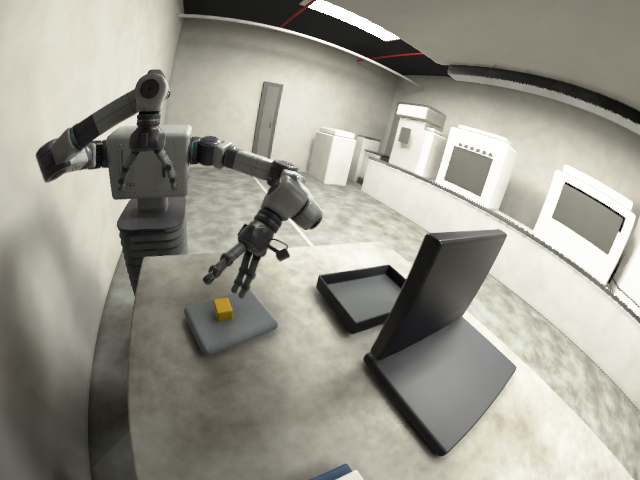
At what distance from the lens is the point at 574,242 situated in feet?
6.68

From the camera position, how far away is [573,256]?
2.05 m

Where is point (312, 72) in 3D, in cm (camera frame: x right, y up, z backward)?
(-19.3, 430.4, -519.6)

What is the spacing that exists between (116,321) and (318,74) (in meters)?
6.51

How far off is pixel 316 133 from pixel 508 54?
5.99 m

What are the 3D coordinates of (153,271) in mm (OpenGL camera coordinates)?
(-539, -102, -652)

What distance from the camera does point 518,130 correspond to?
11.627 ft

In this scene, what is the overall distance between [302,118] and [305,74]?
47.44 inches

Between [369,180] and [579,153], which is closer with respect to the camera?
[579,153]

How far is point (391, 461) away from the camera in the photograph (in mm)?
314

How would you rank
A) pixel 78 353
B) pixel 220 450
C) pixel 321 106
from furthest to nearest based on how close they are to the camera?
pixel 321 106 > pixel 78 353 > pixel 220 450

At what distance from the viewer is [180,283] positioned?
0.64m

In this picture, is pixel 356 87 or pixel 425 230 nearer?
pixel 425 230

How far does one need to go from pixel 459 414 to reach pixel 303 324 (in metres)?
0.47

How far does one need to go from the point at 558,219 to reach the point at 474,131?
2.15 metres

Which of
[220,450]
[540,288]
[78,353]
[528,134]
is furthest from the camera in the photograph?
[528,134]

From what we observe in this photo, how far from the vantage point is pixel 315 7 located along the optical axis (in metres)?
2.87

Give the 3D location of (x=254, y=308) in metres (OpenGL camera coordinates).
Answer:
(-0.171, -0.179, -0.599)

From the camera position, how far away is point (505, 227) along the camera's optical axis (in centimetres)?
288.5

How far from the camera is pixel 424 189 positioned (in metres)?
4.22

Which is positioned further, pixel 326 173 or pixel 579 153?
pixel 326 173

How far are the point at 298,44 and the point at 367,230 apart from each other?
16.325ft

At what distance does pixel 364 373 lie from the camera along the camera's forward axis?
513 millimetres
